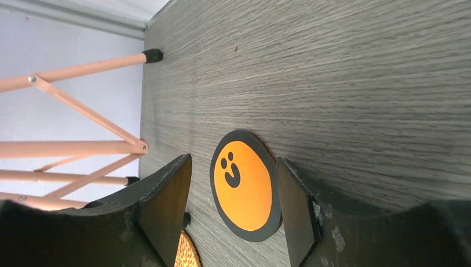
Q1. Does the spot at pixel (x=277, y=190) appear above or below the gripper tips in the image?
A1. In the image, the spot at pixel (x=277, y=190) is below the gripper tips.

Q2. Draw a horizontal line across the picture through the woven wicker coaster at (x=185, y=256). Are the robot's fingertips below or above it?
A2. In the picture, the robot's fingertips are above the woven wicker coaster at (x=185, y=256).

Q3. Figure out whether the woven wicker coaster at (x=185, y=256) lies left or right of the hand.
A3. For the woven wicker coaster at (x=185, y=256), it's left.

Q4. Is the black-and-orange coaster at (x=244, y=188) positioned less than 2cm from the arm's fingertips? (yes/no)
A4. No

